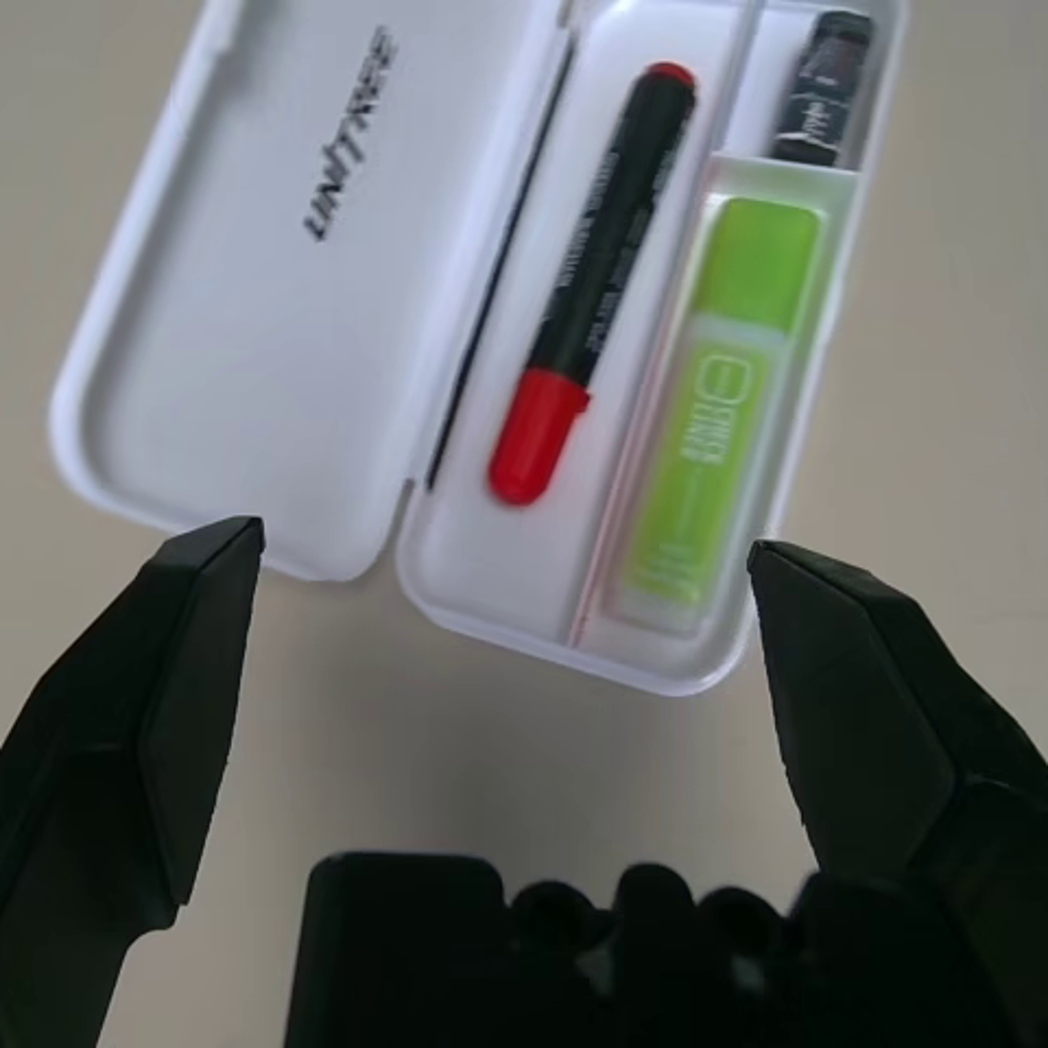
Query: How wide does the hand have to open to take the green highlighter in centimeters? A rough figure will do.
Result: 2cm.
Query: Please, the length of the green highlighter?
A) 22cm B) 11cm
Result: B)
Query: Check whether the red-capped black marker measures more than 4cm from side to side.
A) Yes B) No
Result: B)
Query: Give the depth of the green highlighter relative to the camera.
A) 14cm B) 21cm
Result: B)
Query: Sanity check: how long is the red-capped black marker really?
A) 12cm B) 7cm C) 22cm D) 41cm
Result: A)
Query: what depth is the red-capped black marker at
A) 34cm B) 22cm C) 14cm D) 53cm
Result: B)
